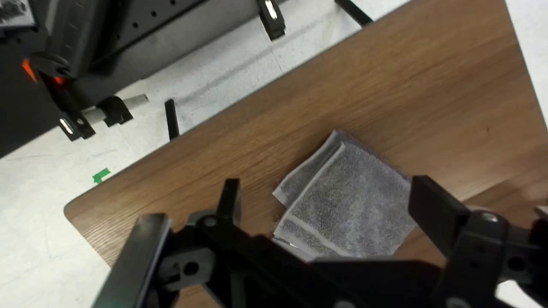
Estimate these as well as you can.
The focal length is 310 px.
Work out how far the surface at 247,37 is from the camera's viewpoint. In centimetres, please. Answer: Looks like 111.2 centimetres.
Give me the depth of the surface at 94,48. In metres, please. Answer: 0.348 metres.
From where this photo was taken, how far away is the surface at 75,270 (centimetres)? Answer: That's 137.9 centimetres.
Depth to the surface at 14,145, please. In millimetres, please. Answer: Its depth is about 413 millimetres.
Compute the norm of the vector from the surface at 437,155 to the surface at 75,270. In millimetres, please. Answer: 1538 millimetres
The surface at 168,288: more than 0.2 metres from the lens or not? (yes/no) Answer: no
